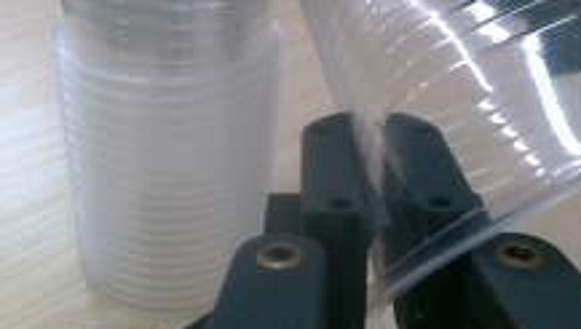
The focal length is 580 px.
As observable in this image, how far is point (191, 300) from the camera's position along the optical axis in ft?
0.68

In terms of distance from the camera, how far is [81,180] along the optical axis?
185 millimetres

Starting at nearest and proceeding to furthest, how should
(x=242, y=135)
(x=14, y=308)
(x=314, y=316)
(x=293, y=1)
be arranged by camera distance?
(x=314, y=316)
(x=242, y=135)
(x=14, y=308)
(x=293, y=1)

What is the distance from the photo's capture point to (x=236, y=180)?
18.8 centimetres

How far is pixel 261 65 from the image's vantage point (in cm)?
17.4

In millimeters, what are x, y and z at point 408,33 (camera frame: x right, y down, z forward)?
(19, -21, 92)

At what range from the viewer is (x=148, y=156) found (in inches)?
6.69

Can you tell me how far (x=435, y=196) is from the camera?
79 mm

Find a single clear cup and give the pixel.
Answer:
(531, 57)

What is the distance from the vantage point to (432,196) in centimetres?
7.9

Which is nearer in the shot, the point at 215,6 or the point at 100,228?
the point at 215,6

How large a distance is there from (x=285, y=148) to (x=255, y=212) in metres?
0.10

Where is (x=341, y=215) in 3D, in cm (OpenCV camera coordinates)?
(0.7, 0.7, 8.0)

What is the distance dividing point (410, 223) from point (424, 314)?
13 millimetres

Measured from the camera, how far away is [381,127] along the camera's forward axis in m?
0.09

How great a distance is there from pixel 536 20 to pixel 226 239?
0.14 meters

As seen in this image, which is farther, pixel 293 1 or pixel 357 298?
pixel 293 1

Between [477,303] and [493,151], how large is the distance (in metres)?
0.02
